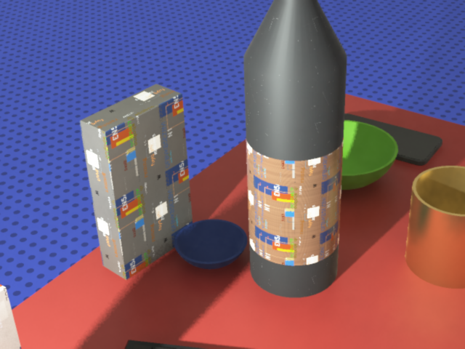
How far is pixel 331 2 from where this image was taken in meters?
3.845

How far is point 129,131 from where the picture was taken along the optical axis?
2.334 feet

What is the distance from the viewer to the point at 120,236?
0.750 m

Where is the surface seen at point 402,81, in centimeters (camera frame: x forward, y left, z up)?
(307.1, -67.5, 36.7)

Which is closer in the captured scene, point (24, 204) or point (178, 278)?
point (178, 278)

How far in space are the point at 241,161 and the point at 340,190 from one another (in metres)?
0.265

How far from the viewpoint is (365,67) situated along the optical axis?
10.491 feet

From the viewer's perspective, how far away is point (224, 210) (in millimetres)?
877

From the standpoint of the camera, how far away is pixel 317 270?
2.419ft

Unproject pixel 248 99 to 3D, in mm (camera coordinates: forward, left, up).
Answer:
(666, -13, 65)

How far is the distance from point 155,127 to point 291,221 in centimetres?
15.8

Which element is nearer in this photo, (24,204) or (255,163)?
(255,163)

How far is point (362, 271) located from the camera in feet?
2.554

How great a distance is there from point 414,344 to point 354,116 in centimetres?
41.2

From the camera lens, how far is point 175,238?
80.1 centimetres

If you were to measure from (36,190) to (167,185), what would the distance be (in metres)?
1.821

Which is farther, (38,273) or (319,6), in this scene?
(38,273)
